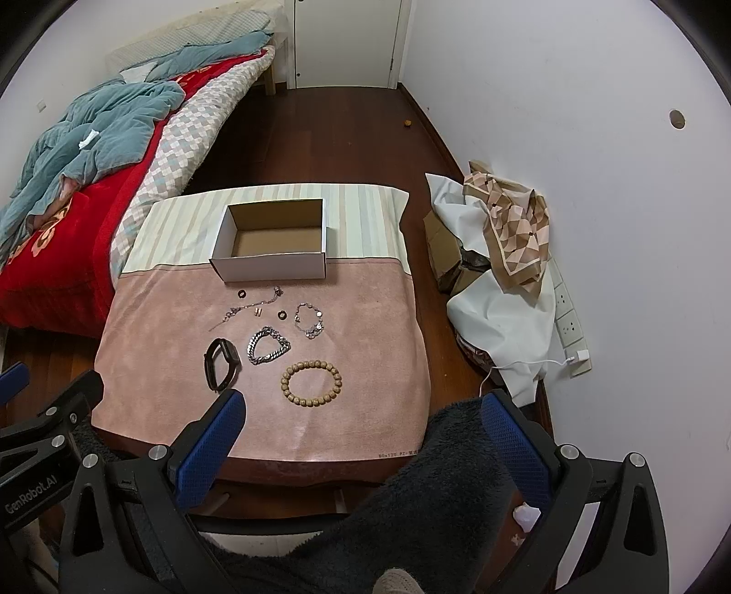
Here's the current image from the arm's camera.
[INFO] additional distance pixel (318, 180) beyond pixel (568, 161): 67 centimetres.
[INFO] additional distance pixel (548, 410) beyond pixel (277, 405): 38 centimetres.
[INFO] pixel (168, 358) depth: 38 centimetres.
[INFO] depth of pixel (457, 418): 34 centimetres.
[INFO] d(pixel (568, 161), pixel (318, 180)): 106 centimetres.
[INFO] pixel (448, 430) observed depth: 33 centimetres.
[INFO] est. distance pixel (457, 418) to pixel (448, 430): 2 centimetres.
